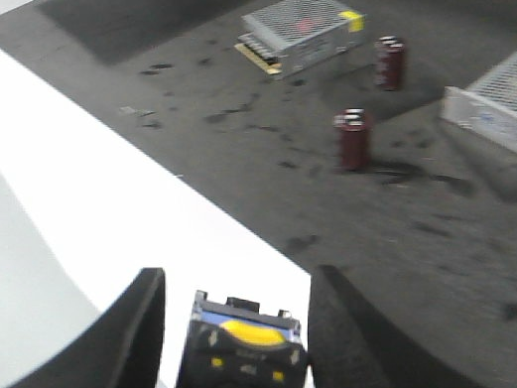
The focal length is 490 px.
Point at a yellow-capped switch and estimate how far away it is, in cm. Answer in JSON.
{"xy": [243, 354], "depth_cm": 10.6}
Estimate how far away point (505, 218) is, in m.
0.40
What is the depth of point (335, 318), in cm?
9.5
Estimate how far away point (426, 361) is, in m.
0.08
